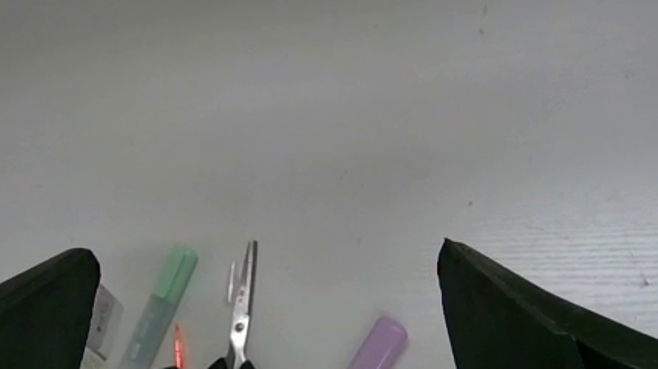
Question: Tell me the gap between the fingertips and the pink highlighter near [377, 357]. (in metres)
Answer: 0.286 metres

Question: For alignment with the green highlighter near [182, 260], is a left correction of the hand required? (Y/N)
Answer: Y

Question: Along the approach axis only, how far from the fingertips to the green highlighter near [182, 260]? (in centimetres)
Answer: 18.5 centimetres

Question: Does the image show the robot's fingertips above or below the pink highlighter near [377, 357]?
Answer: above

